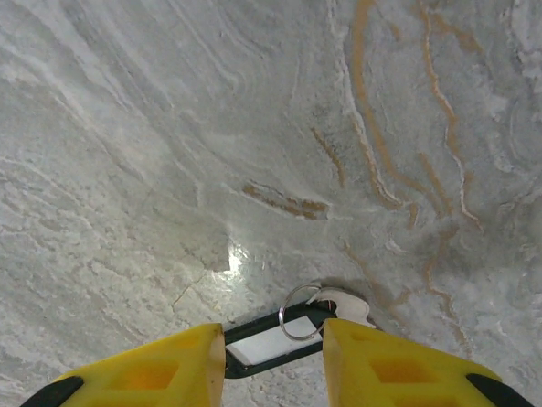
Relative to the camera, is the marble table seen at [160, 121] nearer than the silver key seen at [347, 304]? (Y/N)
Y
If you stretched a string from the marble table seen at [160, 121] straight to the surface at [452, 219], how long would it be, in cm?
8.2 cm
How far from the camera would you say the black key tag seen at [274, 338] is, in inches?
4.7 in
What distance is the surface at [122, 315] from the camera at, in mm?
110 mm
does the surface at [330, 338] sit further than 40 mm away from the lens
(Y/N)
Y
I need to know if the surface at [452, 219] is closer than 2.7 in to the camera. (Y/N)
N
